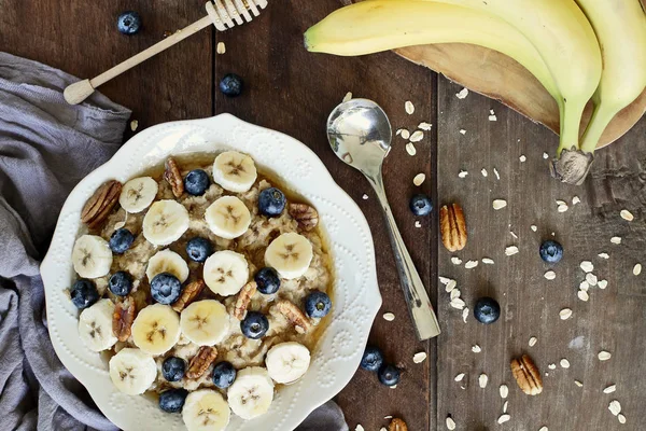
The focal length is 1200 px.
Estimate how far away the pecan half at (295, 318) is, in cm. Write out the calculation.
Edge pixels: (279, 300), (308, 331)
Physical span ≈ 2.5 cm
Apparent span = √((308 − 279)² + (331 − 300)²) = 42 px
Distance = focal length × physical span / apparent span = 1200 × 2.5 / 42 = 71.4 cm
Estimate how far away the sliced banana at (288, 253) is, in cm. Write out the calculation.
Edge pixels: (264, 256), (313, 256)
Physical span ≈ 2.9 cm
Apparent span = 313 − 264 = 49 px
Distance = focal length × physical span / apparent span = 1200 × 2.9 / 49 = 71.0 cm
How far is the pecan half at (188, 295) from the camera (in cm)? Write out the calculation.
Edge pixels: (201, 279), (174, 310)
Physical span ≈ 2.4 cm
Apparent span = √((201 − 174)² + (310 − 279)²) = 41 px
Distance = focal length × physical span / apparent span = 1200 × 2.4 / 41 = 70.2 cm
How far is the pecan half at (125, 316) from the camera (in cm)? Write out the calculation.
Edge pixels: (129, 296), (119, 341)
Physical span ≈ 2.7 cm
Apparent span = √((129 − 119)² + (341 − 296)²) = 46 px
Distance = focal length × physical span / apparent span = 1200 × 2.7 / 46 = 70.4 cm
